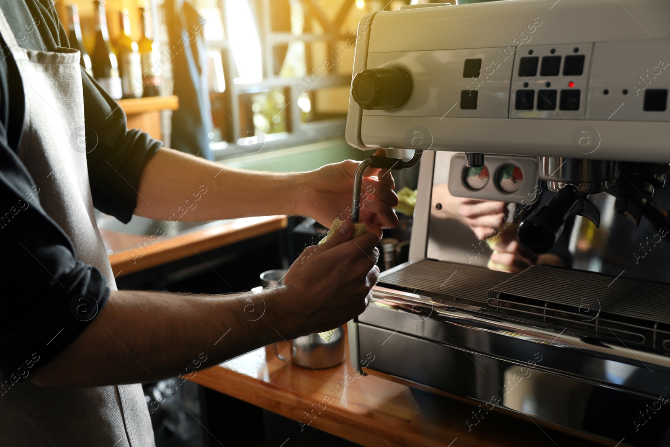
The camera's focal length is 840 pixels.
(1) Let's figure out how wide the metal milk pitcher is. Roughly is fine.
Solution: Somewhere near 9 centimeters.
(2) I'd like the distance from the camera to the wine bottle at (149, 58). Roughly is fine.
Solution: That's 223 centimeters.
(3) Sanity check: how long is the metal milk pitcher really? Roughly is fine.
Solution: I'd guess 15 centimeters.
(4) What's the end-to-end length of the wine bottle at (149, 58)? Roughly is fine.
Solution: Approximately 23 centimeters.
